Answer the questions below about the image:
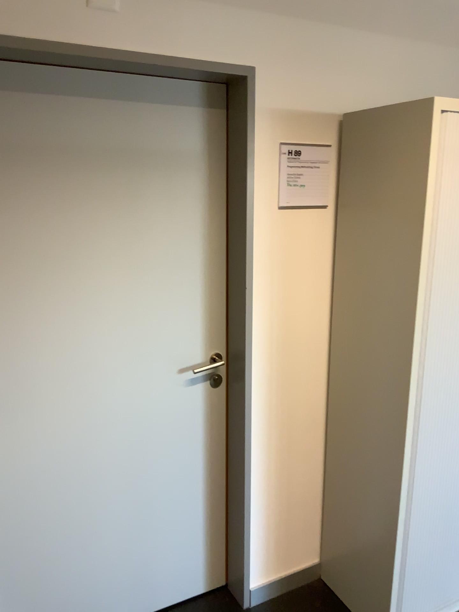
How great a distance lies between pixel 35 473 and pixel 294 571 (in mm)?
1169

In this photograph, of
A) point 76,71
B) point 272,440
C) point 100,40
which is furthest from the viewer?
point 272,440

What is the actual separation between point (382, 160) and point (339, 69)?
399mm

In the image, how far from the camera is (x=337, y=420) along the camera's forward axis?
1.97 meters

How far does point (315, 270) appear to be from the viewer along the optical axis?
1.89m

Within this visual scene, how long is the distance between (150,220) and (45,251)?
35 centimetres

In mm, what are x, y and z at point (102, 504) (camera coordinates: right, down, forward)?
(-450, 735, 1822)

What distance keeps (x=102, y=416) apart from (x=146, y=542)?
57 centimetres

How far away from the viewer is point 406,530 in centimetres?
178

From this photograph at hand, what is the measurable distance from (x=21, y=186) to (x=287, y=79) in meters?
0.92

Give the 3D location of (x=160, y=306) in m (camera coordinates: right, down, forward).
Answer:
(-0.24, 0.02, 1.77)

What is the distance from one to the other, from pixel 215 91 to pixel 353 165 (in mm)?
536

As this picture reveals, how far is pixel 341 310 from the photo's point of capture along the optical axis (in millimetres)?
1878

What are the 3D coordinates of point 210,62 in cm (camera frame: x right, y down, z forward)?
(-5, -72, 154)

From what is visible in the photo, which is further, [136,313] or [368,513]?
[368,513]

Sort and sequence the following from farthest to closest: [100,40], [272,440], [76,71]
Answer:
1. [272,440]
2. [76,71]
3. [100,40]

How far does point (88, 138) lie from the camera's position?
5.10 ft

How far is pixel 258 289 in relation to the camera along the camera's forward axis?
5.94 ft

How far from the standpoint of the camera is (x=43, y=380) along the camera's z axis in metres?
1.64

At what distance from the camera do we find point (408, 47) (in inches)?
74.7

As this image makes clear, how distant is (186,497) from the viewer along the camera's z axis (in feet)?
6.52

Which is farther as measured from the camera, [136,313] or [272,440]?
[272,440]
